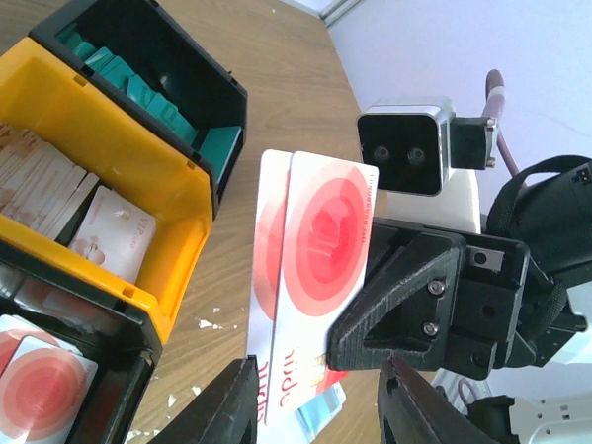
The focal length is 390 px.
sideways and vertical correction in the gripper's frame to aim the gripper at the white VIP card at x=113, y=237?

6.2 inches left / 2.1 inches down

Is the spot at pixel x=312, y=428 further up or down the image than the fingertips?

down

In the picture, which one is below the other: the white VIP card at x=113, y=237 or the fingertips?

the fingertips

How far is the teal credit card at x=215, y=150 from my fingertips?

12.9 inches

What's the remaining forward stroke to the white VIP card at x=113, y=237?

7.9 inches

